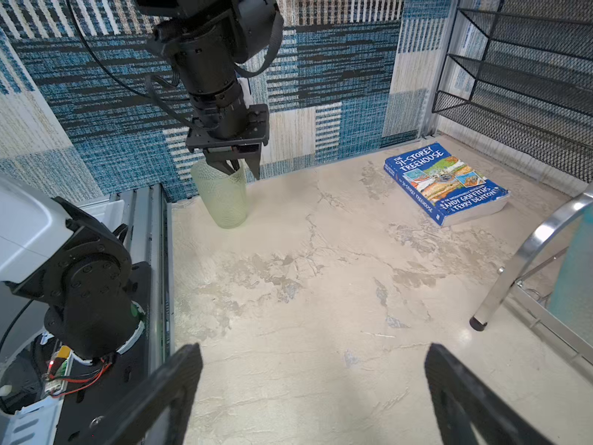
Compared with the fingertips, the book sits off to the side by 259 mm to the right.
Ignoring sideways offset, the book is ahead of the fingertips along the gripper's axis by 350 mm.
